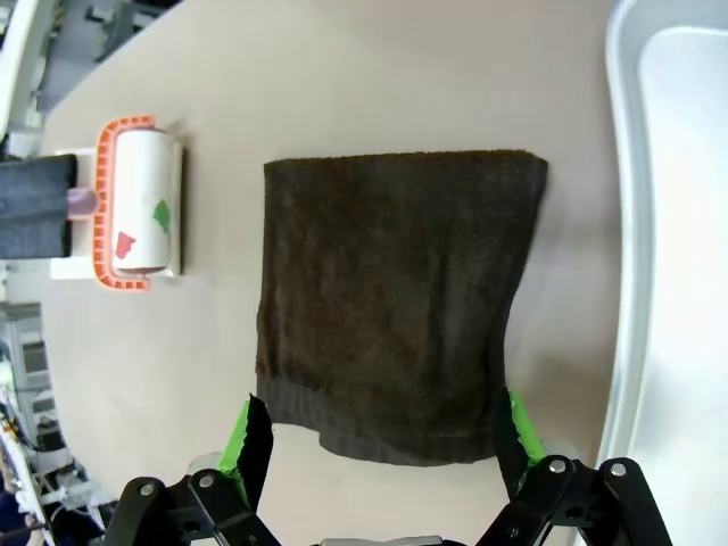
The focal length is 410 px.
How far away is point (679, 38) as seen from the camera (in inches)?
5.00

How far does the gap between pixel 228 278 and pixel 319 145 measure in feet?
0.378

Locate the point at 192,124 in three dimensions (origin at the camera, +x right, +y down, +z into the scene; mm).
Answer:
(-137, -126, 299)

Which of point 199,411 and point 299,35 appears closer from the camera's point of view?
point 299,35

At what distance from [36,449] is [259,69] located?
6.843 ft

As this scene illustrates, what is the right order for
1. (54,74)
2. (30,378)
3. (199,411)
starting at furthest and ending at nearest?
1. (54,74)
2. (30,378)
3. (199,411)

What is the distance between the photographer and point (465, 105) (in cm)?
18.9

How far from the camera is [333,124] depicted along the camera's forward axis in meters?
0.230

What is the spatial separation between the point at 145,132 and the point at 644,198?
1.021ft

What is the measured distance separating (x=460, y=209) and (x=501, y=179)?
2.4 centimetres

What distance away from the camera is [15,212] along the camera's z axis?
0.795 feet

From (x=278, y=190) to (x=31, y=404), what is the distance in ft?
6.462

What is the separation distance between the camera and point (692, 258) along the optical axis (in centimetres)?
13.8

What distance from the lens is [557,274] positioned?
0.173 m

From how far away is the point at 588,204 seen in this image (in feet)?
0.536

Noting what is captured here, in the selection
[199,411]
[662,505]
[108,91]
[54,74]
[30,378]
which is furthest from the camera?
[54,74]

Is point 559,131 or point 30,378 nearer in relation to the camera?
point 559,131

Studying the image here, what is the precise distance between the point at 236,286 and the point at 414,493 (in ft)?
0.587

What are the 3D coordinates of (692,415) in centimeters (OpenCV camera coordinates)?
(14.9, 6.1, 13.8)

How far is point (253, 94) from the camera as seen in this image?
0.863ft

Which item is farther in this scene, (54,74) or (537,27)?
(54,74)

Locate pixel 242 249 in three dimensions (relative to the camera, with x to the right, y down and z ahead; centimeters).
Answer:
(-8.2, -2.1, 27.4)

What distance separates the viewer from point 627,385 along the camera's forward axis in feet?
0.453
